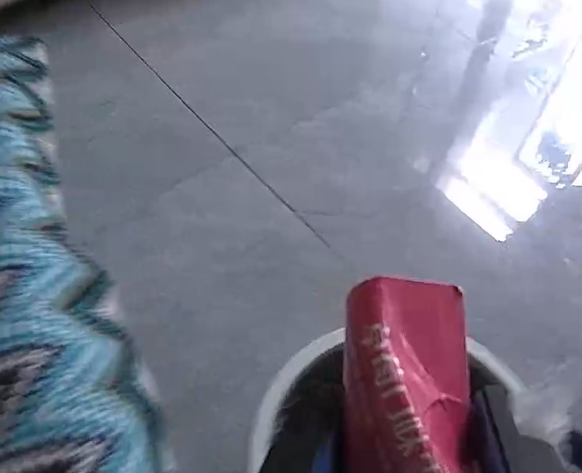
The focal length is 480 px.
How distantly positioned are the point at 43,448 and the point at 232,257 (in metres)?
0.61

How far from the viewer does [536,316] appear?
700 mm

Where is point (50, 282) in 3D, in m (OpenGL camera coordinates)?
(-0.107, -0.017, -0.190)

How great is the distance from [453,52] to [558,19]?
645 mm

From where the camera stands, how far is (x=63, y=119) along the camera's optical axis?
3.063 feet

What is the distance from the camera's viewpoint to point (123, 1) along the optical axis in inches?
48.81

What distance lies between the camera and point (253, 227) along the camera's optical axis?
784mm

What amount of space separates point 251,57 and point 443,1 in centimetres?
70.3

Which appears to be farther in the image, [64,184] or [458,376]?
[64,184]

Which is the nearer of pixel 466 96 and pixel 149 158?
pixel 149 158

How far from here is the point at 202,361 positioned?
64.7cm

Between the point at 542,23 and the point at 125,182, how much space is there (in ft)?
4.59

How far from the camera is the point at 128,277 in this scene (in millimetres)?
720

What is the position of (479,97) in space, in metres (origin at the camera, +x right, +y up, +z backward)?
(0.434, 0.340, -1.039)

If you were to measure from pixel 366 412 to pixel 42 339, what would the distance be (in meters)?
0.13

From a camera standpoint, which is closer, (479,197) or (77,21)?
(479,197)

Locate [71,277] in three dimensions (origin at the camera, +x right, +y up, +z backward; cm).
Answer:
(-10.6, -1.7, -20.9)

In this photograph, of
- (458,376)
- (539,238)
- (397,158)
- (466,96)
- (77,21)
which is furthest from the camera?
(77,21)

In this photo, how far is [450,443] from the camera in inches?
3.51

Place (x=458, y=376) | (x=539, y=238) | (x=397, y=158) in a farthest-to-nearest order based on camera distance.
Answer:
(x=397, y=158) > (x=539, y=238) > (x=458, y=376)

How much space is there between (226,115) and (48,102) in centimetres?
66.3

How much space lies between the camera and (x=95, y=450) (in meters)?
0.15

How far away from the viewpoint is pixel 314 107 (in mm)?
968
